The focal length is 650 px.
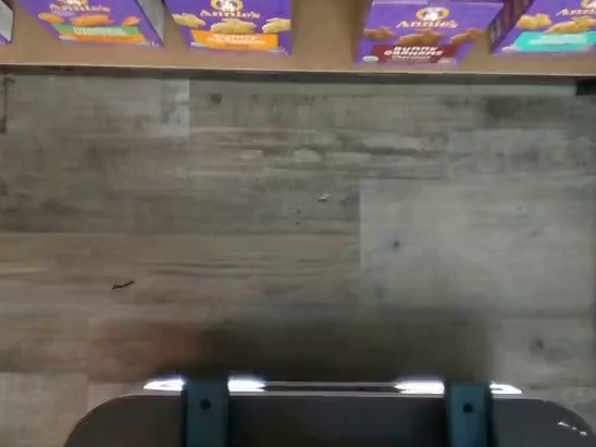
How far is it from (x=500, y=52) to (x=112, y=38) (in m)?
0.510

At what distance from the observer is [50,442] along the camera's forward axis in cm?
92.1

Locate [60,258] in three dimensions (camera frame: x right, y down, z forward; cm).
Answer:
(-34.0, 5.0, 93.9)

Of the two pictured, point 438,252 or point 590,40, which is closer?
point 590,40

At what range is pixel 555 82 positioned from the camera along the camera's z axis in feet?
3.157

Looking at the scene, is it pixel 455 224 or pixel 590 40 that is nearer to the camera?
pixel 590 40

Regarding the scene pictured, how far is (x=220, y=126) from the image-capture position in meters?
0.956

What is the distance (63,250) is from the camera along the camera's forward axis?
3.085ft

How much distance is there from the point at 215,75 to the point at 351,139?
0.715ft

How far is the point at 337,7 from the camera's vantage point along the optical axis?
0.899 meters

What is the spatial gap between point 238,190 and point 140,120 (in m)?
0.174

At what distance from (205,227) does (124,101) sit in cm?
21.6

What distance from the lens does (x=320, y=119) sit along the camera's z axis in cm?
95.8

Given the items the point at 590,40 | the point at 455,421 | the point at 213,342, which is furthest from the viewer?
the point at 213,342

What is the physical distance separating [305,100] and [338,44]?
0.329 feet

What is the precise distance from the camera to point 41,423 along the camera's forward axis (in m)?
0.923

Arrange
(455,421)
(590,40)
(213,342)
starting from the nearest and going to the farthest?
(455,421) → (590,40) → (213,342)

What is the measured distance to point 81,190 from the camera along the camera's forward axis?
3.107ft

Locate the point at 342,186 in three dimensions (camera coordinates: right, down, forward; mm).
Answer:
(64, -54, 951)

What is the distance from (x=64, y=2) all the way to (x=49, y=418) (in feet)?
1.831

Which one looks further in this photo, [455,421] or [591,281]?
[591,281]

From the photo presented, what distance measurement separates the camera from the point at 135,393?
59.7cm

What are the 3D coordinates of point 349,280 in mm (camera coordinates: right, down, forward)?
(75, 82, 942)
